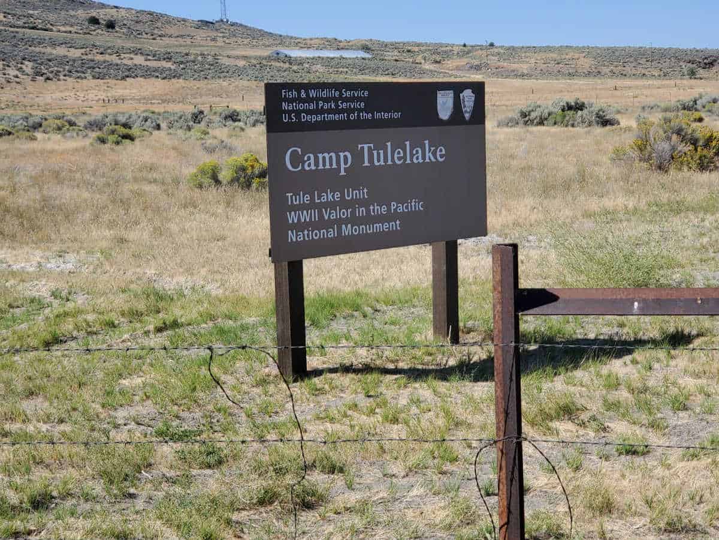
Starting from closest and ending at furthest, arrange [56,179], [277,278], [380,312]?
[277,278] → [380,312] → [56,179]

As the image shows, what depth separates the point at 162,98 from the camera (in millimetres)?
64875

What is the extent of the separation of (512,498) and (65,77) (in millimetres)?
78222

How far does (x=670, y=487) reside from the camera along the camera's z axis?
4.15 metres

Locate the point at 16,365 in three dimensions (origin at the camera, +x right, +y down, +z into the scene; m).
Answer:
(-2.92, 0.81, 6.72)

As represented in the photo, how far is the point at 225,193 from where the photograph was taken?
16.5m

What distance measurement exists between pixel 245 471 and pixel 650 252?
6569 millimetres

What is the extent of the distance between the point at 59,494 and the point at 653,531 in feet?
10.2

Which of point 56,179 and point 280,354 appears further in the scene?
point 56,179

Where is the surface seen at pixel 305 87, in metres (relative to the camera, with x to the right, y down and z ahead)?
(-0.40, -1.33, 5.76)

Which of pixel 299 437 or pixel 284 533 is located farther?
pixel 299 437

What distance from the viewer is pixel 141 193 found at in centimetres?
1620

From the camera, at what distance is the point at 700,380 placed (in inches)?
230

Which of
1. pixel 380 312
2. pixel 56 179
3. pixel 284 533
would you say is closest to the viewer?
pixel 284 533

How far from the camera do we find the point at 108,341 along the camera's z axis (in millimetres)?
7539

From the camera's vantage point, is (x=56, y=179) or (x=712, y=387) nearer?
(x=712, y=387)

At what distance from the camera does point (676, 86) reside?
63031 mm

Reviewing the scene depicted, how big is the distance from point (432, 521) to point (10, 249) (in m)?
10.1

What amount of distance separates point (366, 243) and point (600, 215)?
7.78 meters

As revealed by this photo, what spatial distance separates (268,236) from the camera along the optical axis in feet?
42.2

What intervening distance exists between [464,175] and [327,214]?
144 centimetres

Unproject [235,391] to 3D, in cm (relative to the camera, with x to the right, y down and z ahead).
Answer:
(-94, 92, 598)

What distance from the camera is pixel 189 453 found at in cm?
479
